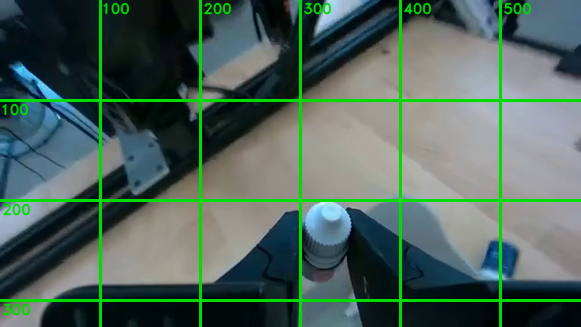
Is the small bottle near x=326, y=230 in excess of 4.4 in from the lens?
no

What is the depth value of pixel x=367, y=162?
around 11.5 in

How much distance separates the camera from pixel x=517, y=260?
around 8.0 in

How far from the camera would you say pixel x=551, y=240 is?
around 8.0 in

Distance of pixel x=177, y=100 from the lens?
around 12.3 in

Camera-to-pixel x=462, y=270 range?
around 6.6 in

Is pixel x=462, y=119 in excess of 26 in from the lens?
no

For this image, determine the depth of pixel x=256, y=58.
around 17.3 in

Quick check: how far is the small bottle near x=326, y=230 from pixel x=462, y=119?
around 10.3 in

